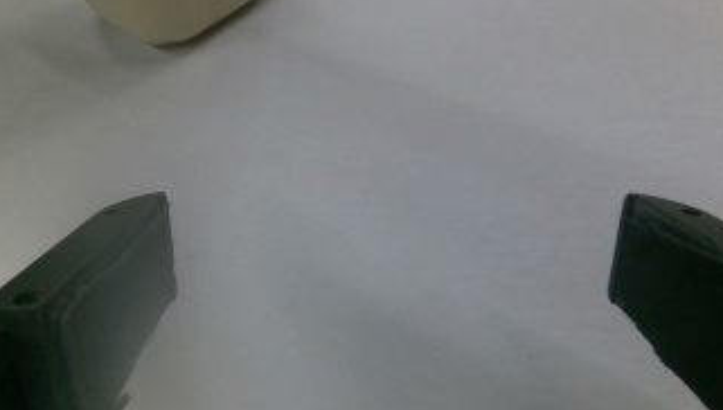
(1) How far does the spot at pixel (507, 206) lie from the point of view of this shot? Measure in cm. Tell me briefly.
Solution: In camera coordinates, the spot at pixel (507, 206) has a depth of 15.0cm.
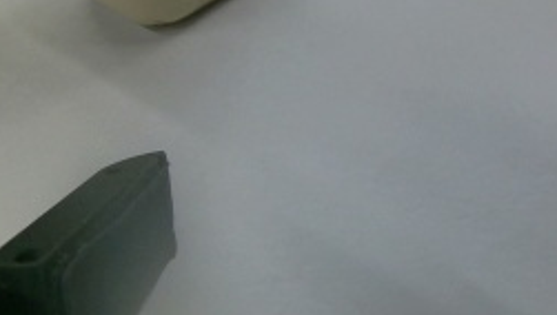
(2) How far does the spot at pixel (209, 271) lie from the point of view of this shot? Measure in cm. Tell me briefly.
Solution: In camera coordinates, the spot at pixel (209, 271) has a depth of 15.0cm.
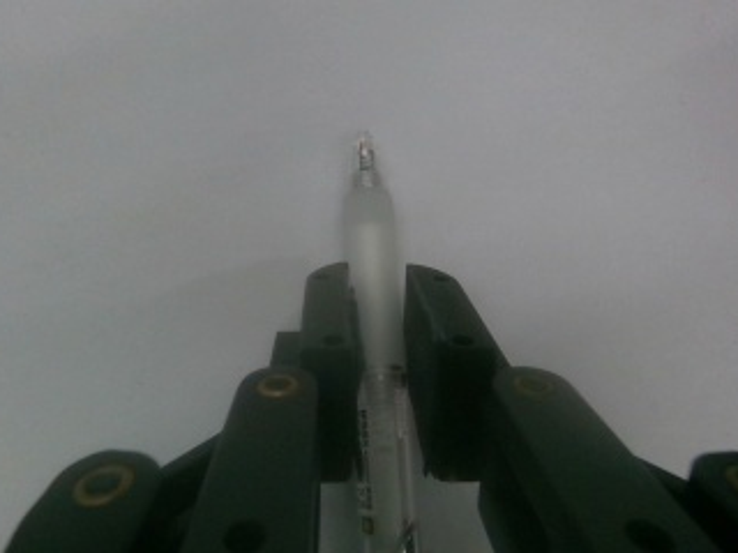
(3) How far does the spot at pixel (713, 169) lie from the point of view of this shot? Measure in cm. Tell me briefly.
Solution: In camera coordinates, the spot at pixel (713, 169) has a depth of 13.1cm.
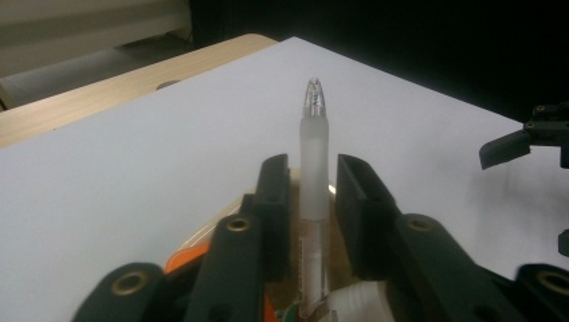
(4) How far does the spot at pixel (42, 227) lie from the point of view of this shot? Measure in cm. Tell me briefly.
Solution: In camera coordinates, the spot at pixel (42, 227) has a depth of 21.2cm.
